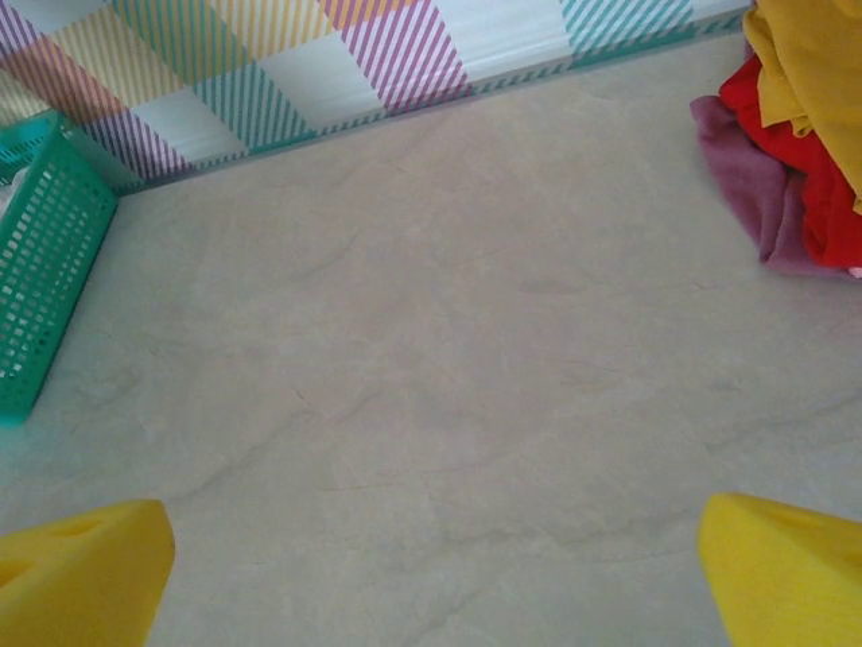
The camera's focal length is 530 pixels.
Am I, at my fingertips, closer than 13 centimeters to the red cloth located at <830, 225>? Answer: Nope
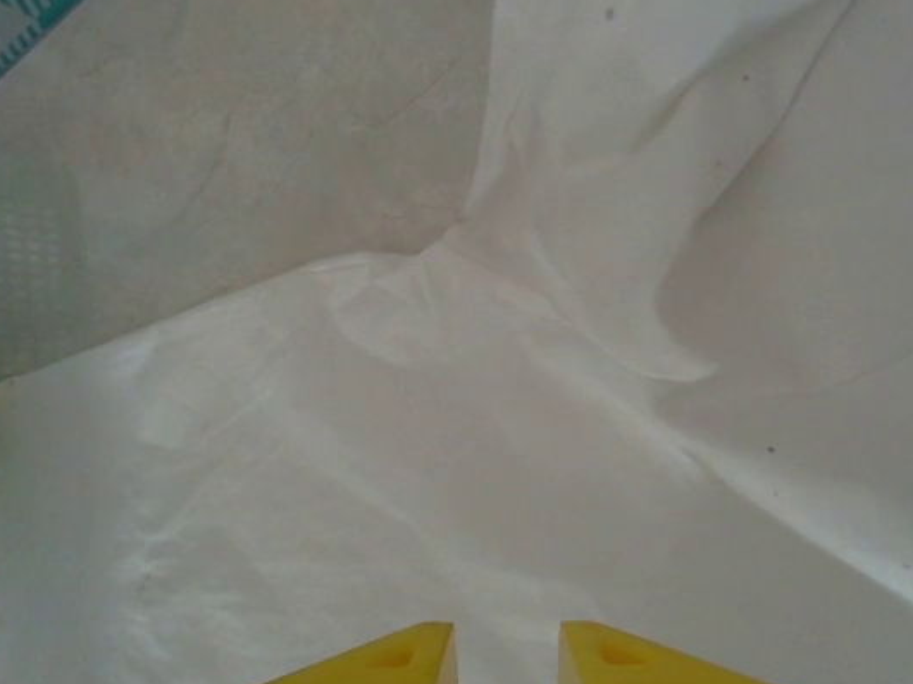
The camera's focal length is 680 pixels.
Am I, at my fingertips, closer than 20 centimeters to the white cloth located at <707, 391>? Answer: Yep
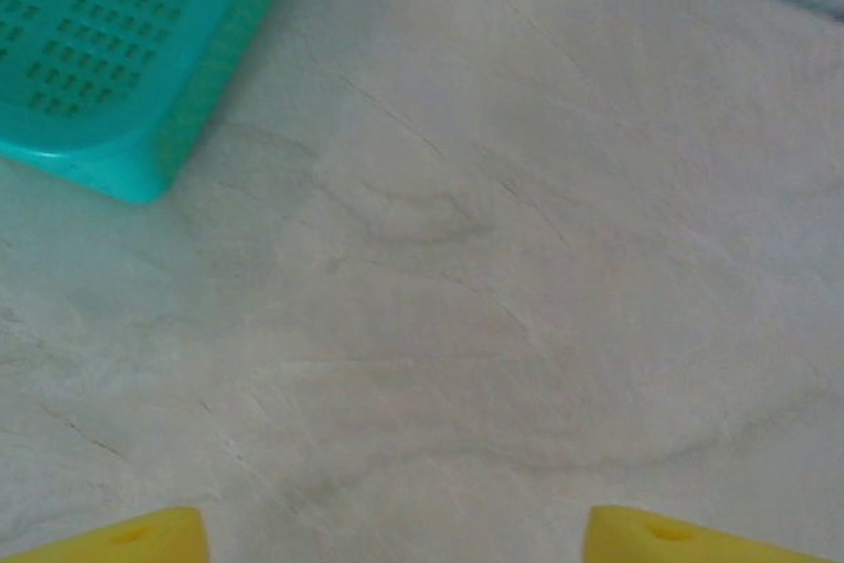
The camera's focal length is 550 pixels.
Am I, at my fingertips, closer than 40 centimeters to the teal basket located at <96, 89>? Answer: Yep
